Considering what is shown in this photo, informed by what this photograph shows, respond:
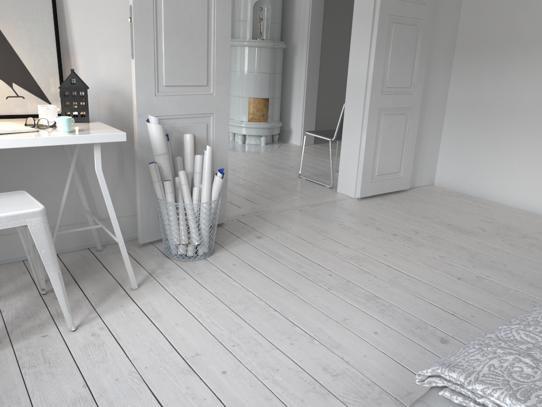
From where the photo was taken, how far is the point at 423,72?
406 centimetres

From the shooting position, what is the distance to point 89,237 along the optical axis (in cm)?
276

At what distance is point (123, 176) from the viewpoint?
110 inches

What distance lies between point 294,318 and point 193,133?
134 cm

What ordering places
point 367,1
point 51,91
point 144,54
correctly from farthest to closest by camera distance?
point 367,1 → point 144,54 → point 51,91

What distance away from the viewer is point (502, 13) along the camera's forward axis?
3951 mm

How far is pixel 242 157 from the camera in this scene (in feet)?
18.2

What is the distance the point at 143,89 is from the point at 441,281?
1938mm

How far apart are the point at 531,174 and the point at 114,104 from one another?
3336 millimetres

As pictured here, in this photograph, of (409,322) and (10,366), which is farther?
(409,322)

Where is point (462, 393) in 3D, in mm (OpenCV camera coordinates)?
(351, 351, 861)

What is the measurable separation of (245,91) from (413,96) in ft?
8.63

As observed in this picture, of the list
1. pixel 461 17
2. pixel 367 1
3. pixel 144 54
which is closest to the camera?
pixel 144 54

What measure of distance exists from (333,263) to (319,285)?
1.01ft

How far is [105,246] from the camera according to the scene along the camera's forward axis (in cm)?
280

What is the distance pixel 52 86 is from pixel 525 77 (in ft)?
11.7

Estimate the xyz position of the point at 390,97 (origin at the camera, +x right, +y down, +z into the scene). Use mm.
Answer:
(990, -862, 3894)

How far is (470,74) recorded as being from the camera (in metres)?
4.25

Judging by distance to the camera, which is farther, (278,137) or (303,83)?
(278,137)

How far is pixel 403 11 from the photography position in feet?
12.2

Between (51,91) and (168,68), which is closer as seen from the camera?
(51,91)

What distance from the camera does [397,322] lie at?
2.13 meters

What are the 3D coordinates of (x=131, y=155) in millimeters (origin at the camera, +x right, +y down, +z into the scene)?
(-830, -277, 2782)
